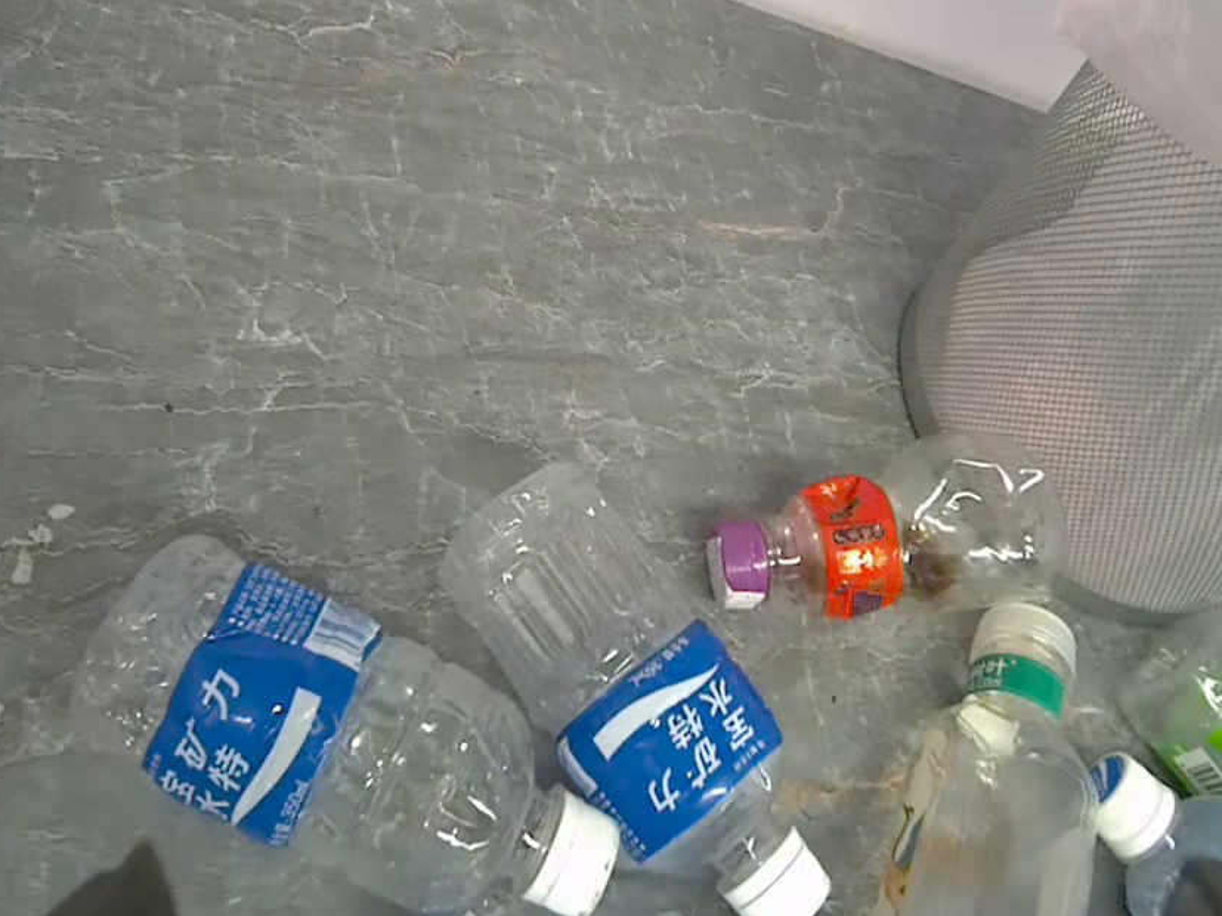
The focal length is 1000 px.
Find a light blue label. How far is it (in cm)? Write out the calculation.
Pixel: (259, 699)
Edge pixels: (184, 667), (334, 734)
Span in the image = sqrt((334 - 184)^2 + (734 - 667)^2) = 164 px
Physical span ≈ 4.6 cm
Depth = focal length * physical span / span in the image = 1000 * 4.6 / 164 = 28.0 cm
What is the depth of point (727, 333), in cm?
49.8
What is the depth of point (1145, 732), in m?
0.444
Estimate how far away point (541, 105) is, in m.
0.538
